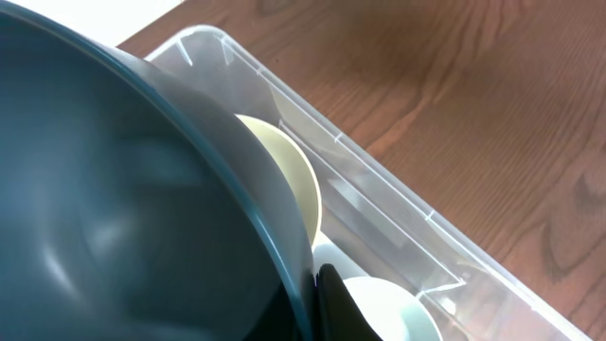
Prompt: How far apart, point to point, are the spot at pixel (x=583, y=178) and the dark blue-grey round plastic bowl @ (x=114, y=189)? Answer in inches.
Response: Estimated: 18.1 inches.

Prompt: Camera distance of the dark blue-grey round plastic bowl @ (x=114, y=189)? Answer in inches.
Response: Estimated at 5.3 inches.

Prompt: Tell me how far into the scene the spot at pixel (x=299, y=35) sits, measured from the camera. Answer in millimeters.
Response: I'd estimate 412 millimeters.

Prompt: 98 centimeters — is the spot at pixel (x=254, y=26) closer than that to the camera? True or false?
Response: True.

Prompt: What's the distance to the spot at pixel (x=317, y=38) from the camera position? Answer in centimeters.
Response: About 41.1 centimeters from the camera.

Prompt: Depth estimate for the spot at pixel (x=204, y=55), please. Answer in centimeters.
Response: It's about 25.8 centimeters away.

